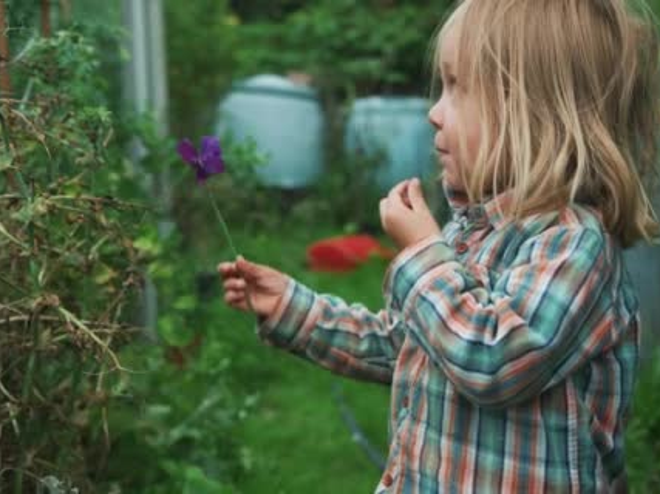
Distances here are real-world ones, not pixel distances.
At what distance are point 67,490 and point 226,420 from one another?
1.09m

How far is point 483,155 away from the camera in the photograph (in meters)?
1.47

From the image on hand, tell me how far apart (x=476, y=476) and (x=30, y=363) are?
68 centimetres

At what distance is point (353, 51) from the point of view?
738cm

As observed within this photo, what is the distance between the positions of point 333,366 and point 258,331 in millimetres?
137

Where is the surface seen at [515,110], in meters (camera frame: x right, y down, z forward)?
(0.26, -0.19, 1.46)

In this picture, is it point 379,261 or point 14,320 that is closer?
point 14,320

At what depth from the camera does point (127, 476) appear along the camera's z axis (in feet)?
7.17

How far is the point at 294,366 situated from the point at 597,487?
2245mm

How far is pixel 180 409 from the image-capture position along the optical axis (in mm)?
2696

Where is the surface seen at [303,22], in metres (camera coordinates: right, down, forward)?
(-0.19, -1.61, 7.53)

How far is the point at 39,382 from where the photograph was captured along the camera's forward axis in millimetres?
1669

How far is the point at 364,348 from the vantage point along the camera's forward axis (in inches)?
68.4

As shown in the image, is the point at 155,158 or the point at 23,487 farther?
the point at 155,158

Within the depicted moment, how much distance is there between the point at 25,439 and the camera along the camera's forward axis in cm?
159

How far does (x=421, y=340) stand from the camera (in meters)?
1.39

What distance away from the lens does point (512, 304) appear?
1.33 metres

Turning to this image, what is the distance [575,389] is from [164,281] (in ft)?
3.90

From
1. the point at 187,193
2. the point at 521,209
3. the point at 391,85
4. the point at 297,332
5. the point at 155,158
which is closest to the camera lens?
the point at 521,209

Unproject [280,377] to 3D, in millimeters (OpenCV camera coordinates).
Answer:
(-167, 442, 3564)

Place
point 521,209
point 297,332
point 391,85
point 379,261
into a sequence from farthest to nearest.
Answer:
point 391,85 → point 379,261 → point 297,332 → point 521,209

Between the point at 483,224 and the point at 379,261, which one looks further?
the point at 379,261

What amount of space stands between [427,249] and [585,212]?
23 cm
